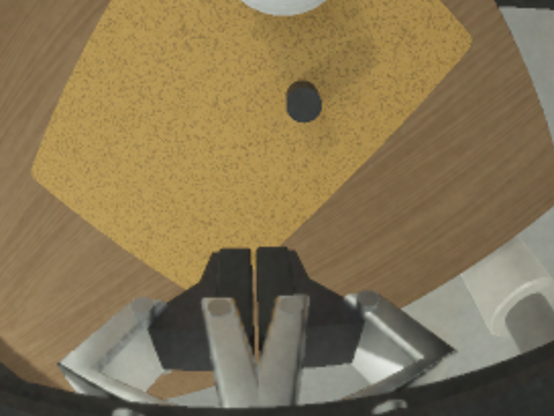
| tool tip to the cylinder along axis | 13.4 centimeters |
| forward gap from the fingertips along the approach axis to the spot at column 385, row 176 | 15.1 centimeters |
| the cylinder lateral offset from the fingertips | 3.1 centimeters to the right |
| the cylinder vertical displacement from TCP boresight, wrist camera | 1.0 centimeters up |
